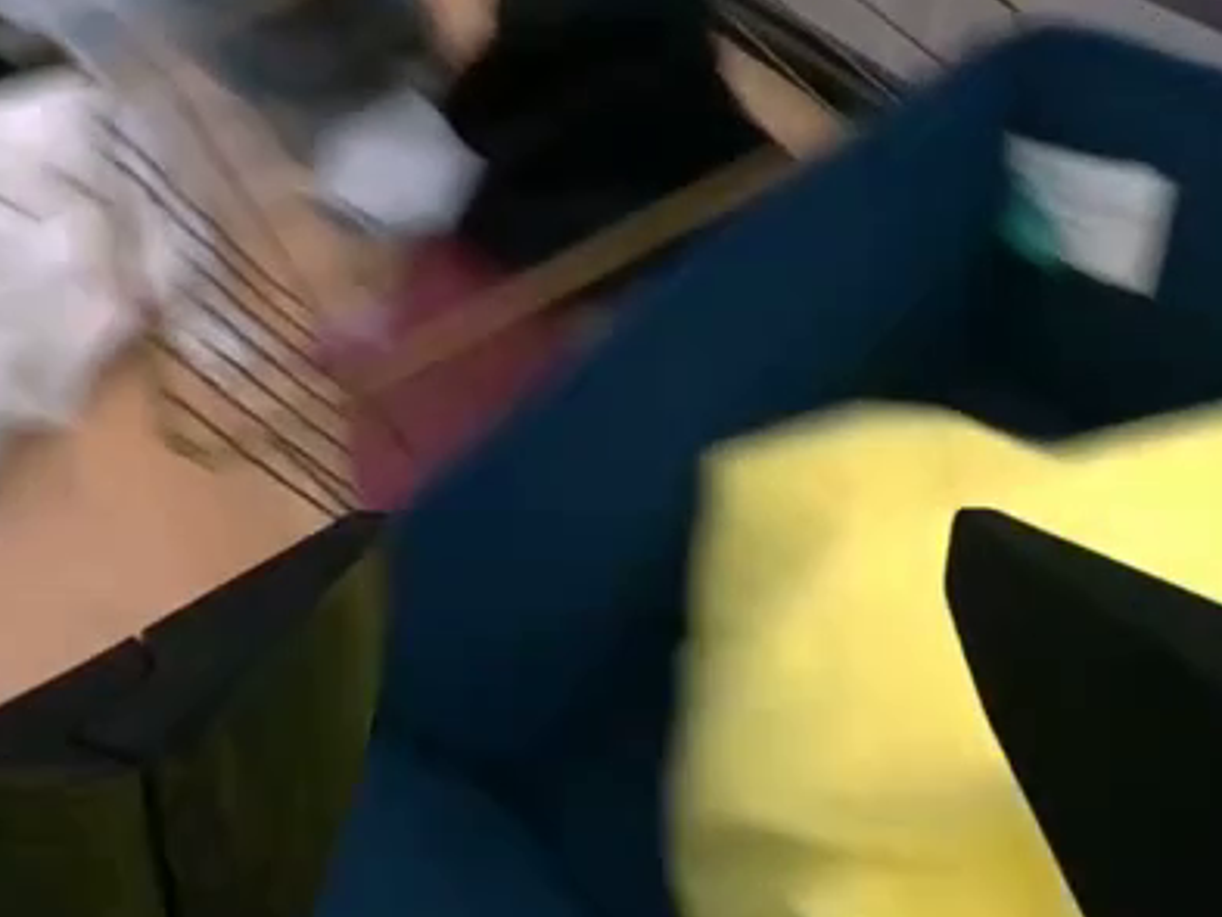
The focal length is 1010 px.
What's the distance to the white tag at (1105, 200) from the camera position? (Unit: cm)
28.8 cm.
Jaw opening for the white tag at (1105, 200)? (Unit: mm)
Just about 44 mm.
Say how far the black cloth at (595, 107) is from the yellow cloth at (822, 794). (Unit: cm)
Roughly 21.3 cm.
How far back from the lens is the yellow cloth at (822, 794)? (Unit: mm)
About 217 mm.
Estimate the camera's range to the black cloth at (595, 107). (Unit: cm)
32.5 cm, roughly.
